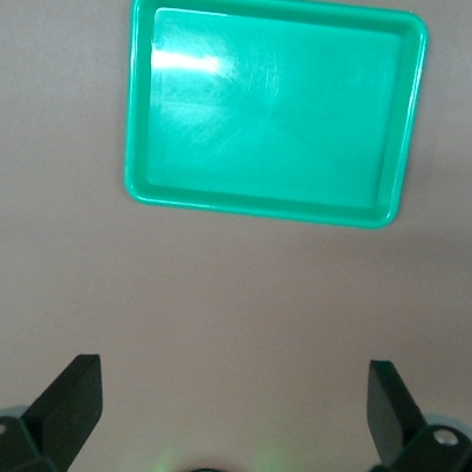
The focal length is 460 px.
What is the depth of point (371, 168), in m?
0.567
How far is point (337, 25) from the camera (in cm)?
52.6
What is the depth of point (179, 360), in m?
0.635
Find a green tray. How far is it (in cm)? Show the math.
Pixel: (272, 109)
Opposite edges: (130, 91), (412, 122)
Span in pixels = sqrt((412 - 130)^2 + (122 - 91)^2) = 284 px
Physical span: about 33.3 cm
Distance from the camera = focal length * physical span / span in pixels = 460 * 33.3 / 284 = 53.9 cm
